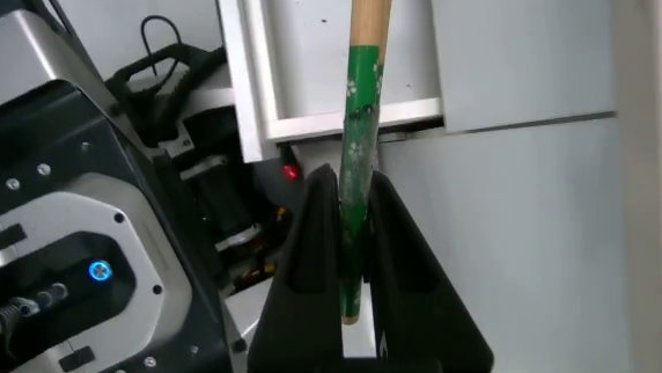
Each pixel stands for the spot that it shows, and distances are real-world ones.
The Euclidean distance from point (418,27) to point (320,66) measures 139 millimeters.
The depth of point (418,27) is 503 millimeters.
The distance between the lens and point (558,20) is 179 millimeters.
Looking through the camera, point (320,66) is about 512 millimeters away.
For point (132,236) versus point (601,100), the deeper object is point (132,236).
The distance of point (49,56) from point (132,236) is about 133 millimeters.
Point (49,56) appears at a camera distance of 247 millimeters.
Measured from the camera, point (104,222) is 261 millimeters away.
